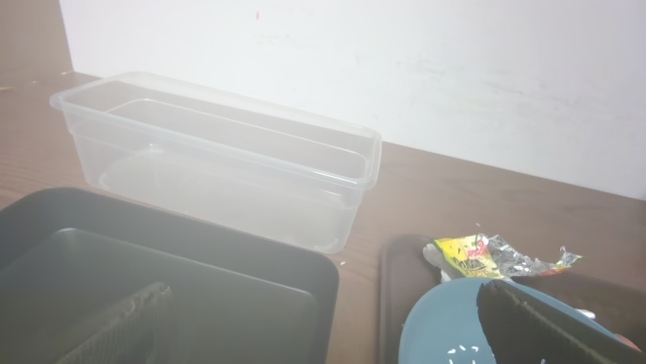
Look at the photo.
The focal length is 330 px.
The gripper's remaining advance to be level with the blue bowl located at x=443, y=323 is 10.5 centimetres.
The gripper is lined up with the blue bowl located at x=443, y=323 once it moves 9.0 centimetres to the right and 13.3 centimetres down.
